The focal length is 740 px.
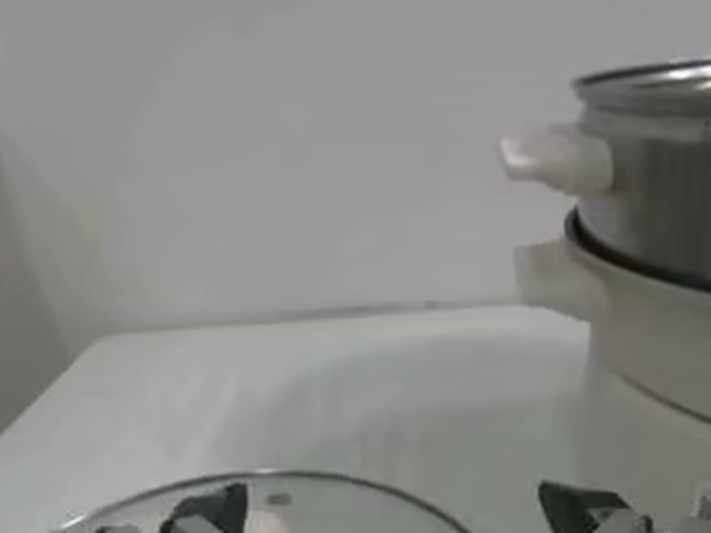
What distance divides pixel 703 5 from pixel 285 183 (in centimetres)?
39.6

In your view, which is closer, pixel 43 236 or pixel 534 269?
pixel 534 269

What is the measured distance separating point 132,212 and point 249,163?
0.131m

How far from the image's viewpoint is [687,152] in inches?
10.80

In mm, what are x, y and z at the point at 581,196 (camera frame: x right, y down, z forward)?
(102, -31, 336)

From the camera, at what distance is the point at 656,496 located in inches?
12.77

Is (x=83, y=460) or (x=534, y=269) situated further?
(x=83, y=460)

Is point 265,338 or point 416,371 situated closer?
point 416,371

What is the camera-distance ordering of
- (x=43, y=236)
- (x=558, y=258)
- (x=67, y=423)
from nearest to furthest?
(x=558, y=258) < (x=67, y=423) < (x=43, y=236)

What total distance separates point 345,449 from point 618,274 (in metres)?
0.236

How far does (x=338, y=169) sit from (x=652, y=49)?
11.62 inches

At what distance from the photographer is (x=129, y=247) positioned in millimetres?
746

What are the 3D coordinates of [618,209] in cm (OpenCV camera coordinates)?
(11.4, -2.4, 32.2)

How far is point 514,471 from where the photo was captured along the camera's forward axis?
17.17 inches

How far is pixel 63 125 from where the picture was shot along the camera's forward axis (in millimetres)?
717

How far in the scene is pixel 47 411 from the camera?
587 millimetres

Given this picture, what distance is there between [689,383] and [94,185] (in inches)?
23.66

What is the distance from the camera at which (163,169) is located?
0.722 meters

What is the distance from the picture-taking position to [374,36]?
0.672 metres

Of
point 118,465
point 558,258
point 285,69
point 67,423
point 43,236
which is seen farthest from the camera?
point 43,236

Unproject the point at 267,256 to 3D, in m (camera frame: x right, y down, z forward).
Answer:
(-0.088, -0.009, 0.737)

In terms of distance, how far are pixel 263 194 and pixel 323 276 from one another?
0.100 meters

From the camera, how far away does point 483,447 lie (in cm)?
46.9
